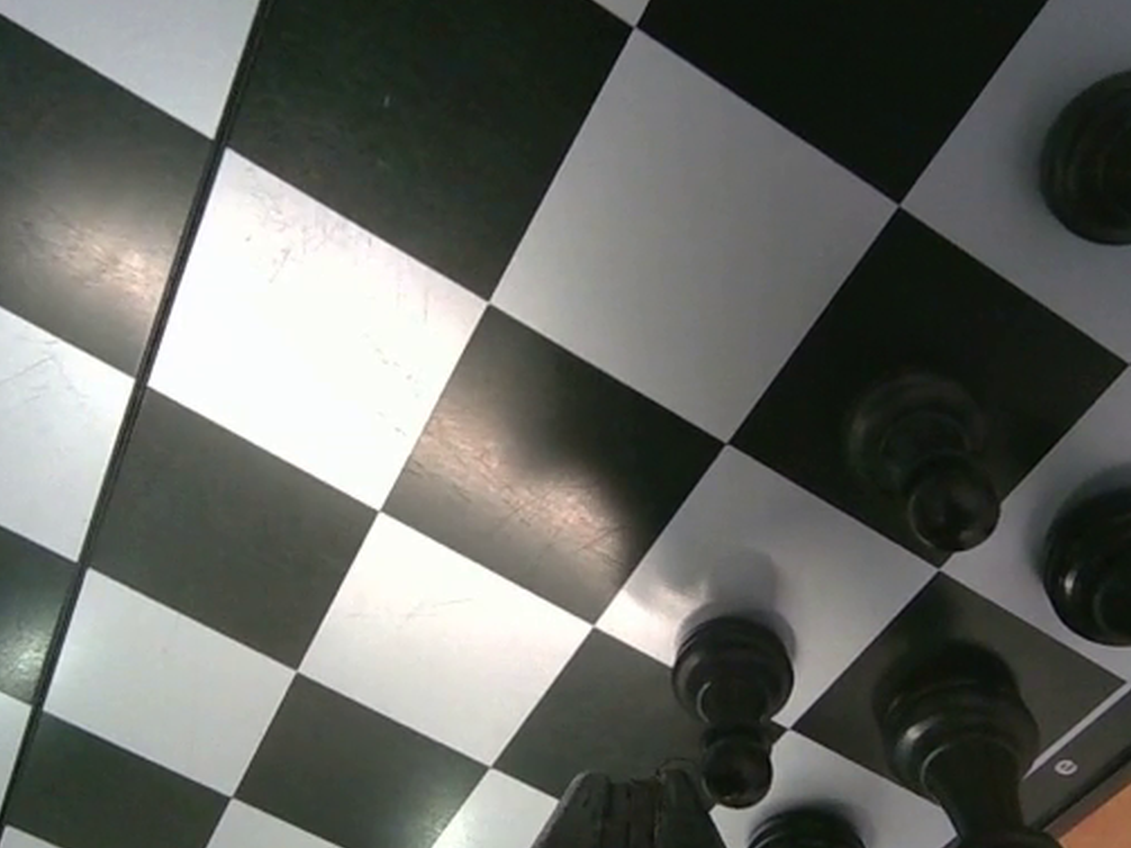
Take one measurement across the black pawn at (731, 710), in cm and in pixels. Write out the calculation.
Physical size ~ 1.3 cm
Endpoints: (677, 697), (771, 720)
Size in the image = sqrt((771 - 677)**2 + (720 - 697)**2) = 97 px
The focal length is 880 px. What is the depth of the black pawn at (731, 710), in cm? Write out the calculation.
Distance from the camera = focal length * physical size / size in the image = 880 * 1.3 / 97 = 11.8 cm
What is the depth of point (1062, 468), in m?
0.102
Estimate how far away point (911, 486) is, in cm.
8.5
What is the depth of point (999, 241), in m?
0.091
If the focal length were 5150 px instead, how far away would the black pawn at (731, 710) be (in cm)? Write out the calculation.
Distance from the camera = focal length * physical size / size in the image = 5150 * 1.3 / 97 = 69.0 cm
